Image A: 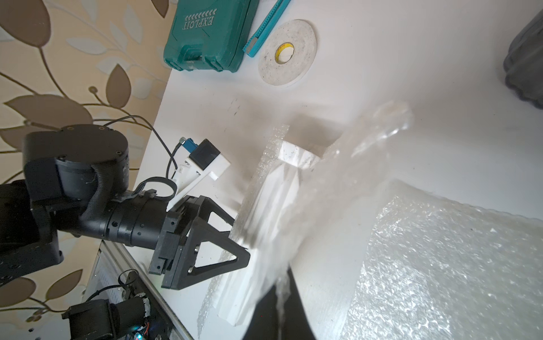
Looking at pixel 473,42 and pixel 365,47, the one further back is pixel 365,47.
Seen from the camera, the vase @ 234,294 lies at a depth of 283 millimetres.
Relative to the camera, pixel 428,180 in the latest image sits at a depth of 233 millimetres.
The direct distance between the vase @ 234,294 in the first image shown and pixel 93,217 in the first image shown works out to 202 millimetres.
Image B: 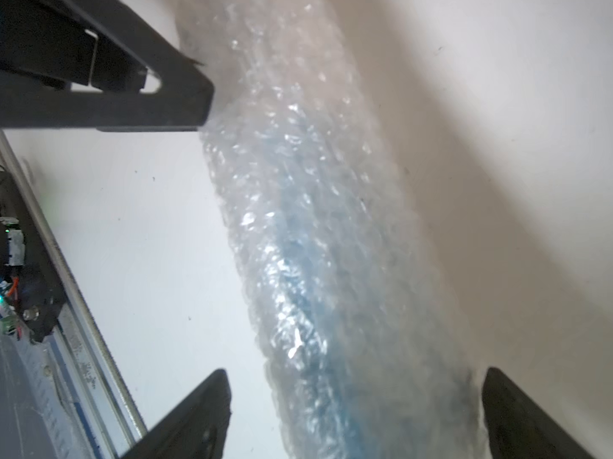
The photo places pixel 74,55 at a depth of 116 millimetres.
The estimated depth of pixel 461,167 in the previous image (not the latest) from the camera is 220 millimetres.
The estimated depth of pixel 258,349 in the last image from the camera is 175 millimetres.
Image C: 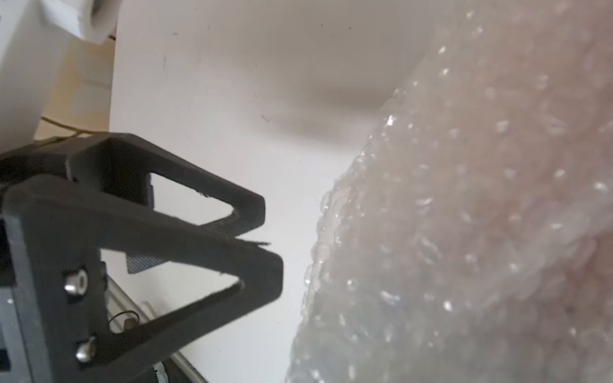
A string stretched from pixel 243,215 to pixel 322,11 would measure 161 millimetres.
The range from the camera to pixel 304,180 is 283 millimetres.
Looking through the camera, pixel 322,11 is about 282 millimetres away.
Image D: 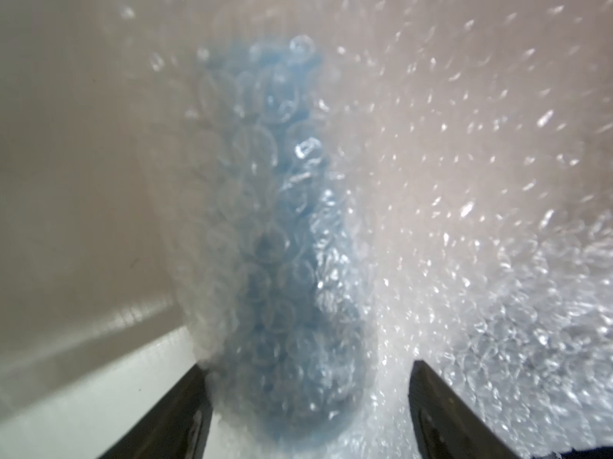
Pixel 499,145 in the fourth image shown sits 90 millimetres from the camera.
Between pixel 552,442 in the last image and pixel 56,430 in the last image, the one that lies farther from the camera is pixel 552,442 in the last image.
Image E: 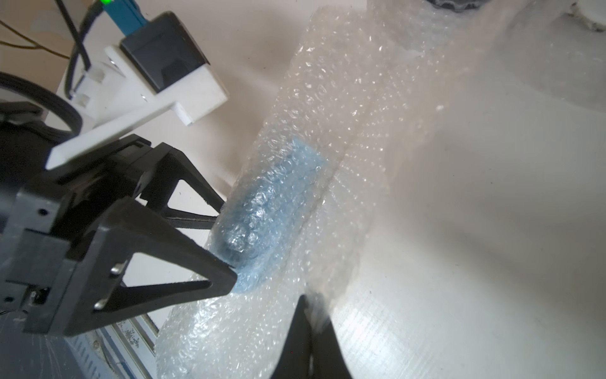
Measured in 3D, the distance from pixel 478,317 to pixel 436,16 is 228 millimetres.
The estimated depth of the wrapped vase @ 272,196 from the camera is 175 millimetres.
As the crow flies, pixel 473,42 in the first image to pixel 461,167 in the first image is 146 millimetres.
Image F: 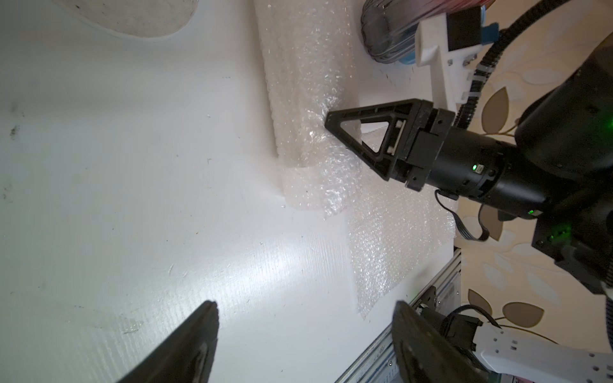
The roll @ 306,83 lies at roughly 220 millimetres from the camera.
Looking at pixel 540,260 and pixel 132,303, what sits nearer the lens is pixel 132,303.
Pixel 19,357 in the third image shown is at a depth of 111 millimetres.
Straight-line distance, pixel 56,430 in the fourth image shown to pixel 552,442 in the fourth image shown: 219 millimetres.
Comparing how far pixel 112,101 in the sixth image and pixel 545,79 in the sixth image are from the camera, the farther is pixel 545,79 in the sixth image.
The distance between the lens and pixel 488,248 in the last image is 658 millimetres.
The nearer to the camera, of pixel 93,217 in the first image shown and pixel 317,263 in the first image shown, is pixel 93,217 in the first image shown.
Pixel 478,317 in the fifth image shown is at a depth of 156 millimetres.
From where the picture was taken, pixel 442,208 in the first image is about 222 millimetres away.
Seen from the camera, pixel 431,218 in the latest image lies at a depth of 551 millimetres.
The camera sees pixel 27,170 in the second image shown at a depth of 355 millimetres.
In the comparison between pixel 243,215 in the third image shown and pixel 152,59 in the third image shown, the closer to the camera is pixel 243,215 in the third image shown.
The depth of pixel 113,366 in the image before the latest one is 279 millimetres.
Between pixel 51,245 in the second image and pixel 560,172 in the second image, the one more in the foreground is pixel 560,172 in the second image.
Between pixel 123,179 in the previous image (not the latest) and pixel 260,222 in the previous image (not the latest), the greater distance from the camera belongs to pixel 260,222 in the previous image (not the latest).
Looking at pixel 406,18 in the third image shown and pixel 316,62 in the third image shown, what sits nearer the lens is pixel 406,18 in the third image shown.
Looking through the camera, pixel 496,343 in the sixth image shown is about 383 millimetres away.
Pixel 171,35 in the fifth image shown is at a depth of 111 millimetres.
